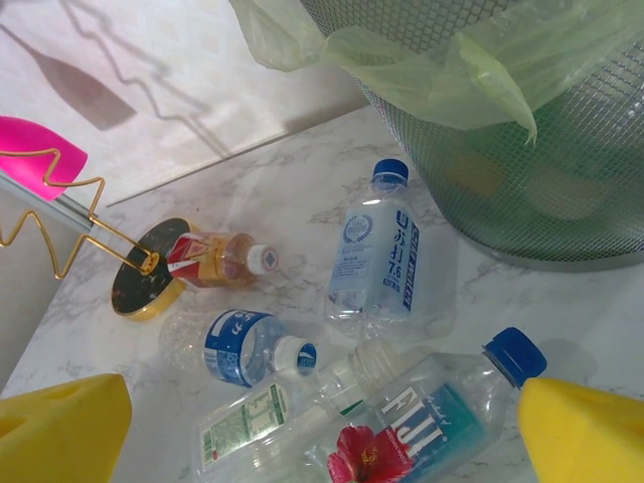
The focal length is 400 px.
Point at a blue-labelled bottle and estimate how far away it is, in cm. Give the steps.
Location: (247, 342)
Edges: (233, 383), (243, 310)
Size in the image = √((243 - 233)² + (383 - 310)²) = 74 px
Physical size ≈ 5.9 cm
Distance = focal length × physical size / size in the image = 400 × 5.9 / 74 = 31.9 cm
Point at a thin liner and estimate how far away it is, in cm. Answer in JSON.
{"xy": [423, 60], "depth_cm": 14.1}
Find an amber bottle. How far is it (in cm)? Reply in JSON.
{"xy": [216, 257], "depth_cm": 40.6}
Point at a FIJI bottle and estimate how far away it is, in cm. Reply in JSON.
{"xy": [433, 423], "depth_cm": 21.5}
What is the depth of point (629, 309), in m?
0.241
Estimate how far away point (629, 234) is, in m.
0.225
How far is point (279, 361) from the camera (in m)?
0.305
